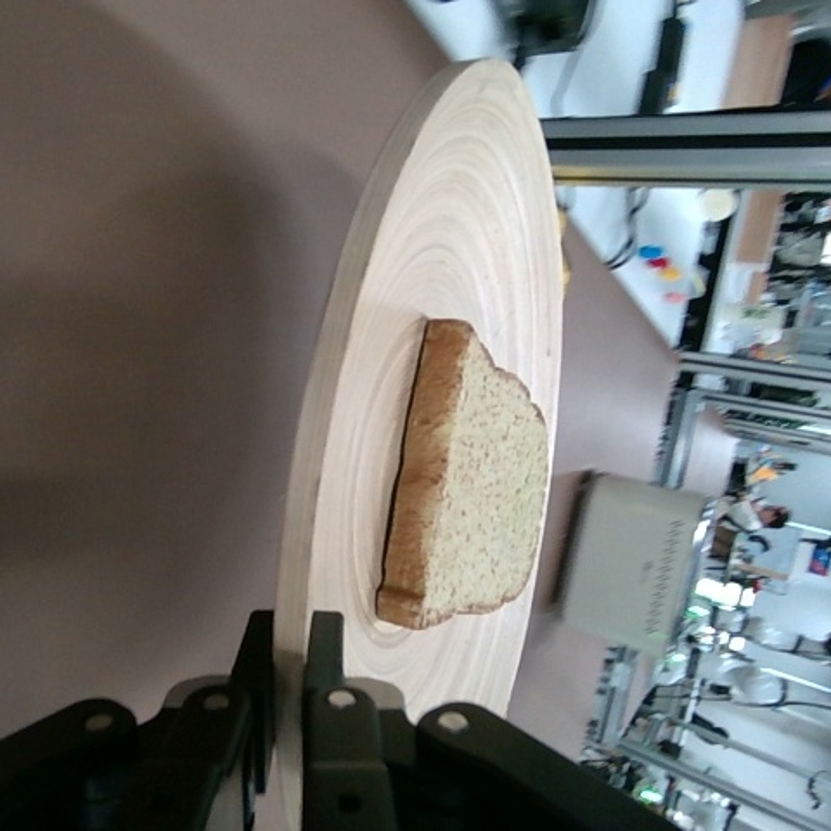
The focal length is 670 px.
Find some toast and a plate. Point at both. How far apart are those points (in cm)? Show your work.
Toast: at (478, 476), depth ~ 27.5 cm
Plate: at (454, 258), depth ~ 25.1 cm
Offset in the image plane ~ 8.5 cm
Depth offset = 27.5 - 25.1 = 2.4 cm
Distance = sqrt(offset in the image plane**2 + depth offset**2) = sqrt(8.5**2 + 2.4**2) = 8.8 cm
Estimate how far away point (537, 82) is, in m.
0.609
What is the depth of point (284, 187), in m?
0.357
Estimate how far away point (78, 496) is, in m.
0.287
